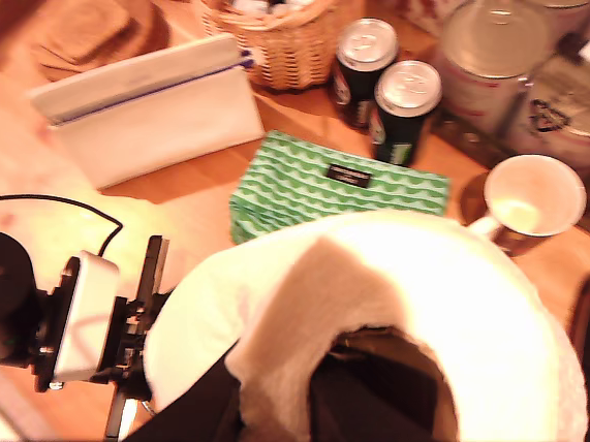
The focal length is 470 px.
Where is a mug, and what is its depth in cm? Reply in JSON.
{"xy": [535, 198], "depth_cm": 48.0}
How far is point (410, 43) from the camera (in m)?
0.600
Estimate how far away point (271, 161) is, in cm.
54.4
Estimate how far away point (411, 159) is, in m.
0.523
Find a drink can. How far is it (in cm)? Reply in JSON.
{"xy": [368, 49], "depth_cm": 47.0}
